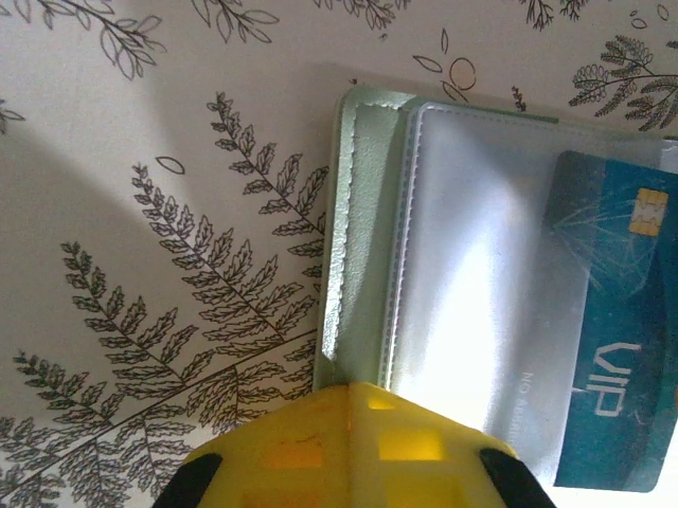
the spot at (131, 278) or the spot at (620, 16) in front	the spot at (131, 278)
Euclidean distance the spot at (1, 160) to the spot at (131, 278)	3 cm
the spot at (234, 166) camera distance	8 cm
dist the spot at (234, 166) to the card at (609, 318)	10 cm
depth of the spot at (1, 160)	7 cm
